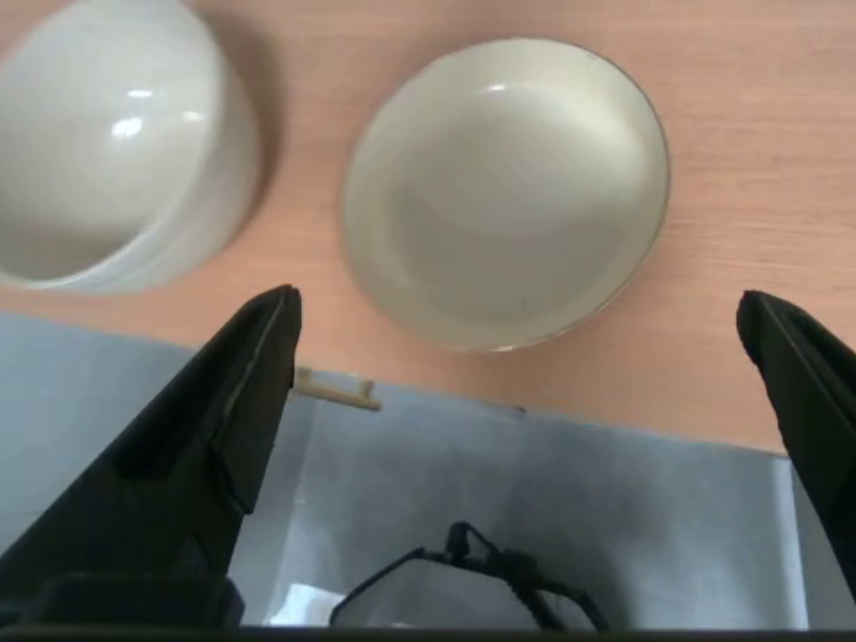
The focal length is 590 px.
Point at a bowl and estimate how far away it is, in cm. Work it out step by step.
Location: (509, 179)
Endpoints: (345, 194), (667, 194)
Size in the image = 667 - 345 = 322 px
Actual size ≈ 16.2 cm
Distance from the camera = focal length * actual size / size in the image = 590 * 16.2 / 322 = 29.7 cm
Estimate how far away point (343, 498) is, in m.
1.096
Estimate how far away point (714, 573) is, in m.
0.874
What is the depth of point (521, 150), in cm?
30.2
